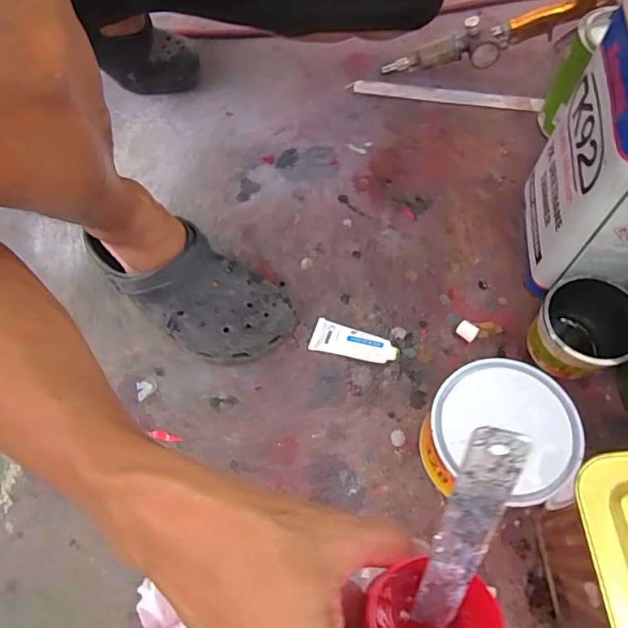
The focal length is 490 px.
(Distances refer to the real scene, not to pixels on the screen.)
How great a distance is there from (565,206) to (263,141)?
409 millimetres

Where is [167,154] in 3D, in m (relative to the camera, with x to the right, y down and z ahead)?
(-0.204, -0.222, 0.681)

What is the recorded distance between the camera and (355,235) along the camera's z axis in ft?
2.021

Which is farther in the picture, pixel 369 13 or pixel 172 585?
pixel 369 13

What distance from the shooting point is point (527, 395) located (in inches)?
17.31

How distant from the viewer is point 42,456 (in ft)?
0.753

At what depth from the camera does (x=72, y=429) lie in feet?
0.755

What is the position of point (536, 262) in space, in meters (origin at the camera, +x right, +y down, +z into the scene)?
(0.249, -0.058, 0.549)

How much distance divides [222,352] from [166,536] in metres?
0.304

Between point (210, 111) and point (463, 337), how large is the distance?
49.3cm

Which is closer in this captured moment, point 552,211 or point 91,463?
point 91,463

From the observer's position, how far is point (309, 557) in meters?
0.218

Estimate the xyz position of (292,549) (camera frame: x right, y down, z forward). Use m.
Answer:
(-0.010, 0.104, 0.217)

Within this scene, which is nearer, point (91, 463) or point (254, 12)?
point (91, 463)

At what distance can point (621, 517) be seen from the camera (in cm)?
20.4

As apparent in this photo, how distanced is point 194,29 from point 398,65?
350 millimetres

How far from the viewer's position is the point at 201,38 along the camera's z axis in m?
0.826

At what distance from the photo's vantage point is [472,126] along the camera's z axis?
28.07 inches

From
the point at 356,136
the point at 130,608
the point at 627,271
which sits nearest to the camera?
the point at 130,608

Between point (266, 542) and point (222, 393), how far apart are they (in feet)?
1.039

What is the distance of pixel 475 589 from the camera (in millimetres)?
221

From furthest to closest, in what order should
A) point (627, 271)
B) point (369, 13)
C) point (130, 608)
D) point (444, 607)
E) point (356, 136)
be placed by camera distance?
point (356, 136) > point (369, 13) > point (627, 271) > point (130, 608) > point (444, 607)

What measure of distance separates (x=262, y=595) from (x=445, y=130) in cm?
66.8
